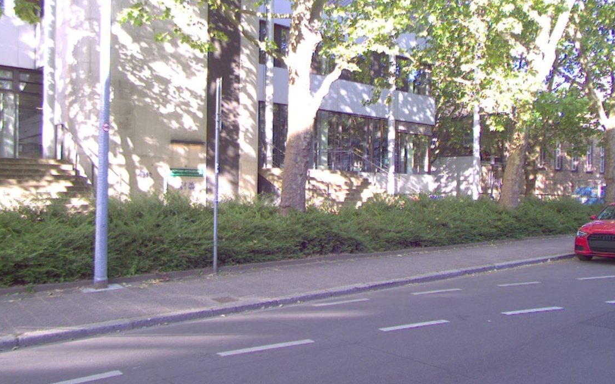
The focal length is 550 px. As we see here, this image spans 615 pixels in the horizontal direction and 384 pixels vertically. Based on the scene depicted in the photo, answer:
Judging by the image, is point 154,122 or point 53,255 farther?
point 154,122

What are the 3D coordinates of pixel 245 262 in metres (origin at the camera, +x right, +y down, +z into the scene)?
(-1.12, 1.22, 9.81)

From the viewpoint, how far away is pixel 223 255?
9625 millimetres

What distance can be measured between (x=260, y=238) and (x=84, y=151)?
8581mm

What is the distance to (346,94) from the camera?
97.4 feet

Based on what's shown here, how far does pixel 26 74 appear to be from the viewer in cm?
2333

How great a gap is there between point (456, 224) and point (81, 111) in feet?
37.3

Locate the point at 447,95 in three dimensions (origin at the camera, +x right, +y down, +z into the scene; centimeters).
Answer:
(958, -638, 3795)

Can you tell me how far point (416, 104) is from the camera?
33.7 m

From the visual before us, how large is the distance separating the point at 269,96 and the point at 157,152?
19.0 feet

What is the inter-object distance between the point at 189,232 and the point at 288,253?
6.70ft

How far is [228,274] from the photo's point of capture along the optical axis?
918 centimetres

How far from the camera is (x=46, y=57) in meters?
15.9

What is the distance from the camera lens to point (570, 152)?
48.1 metres

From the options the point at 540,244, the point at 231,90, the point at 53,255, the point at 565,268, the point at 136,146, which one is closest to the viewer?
the point at 53,255

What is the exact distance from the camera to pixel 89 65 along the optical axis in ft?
53.3

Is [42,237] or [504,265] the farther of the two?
[504,265]

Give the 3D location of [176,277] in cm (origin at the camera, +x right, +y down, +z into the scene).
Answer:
(-211, 132, 873)

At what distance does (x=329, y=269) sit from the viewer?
32.9 feet

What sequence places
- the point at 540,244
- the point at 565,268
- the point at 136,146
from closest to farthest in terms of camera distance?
the point at 565,268, the point at 540,244, the point at 136,146

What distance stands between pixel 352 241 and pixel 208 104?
889 cm

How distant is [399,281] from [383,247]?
9.52ft

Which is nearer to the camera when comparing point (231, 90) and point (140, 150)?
point (140, 150)
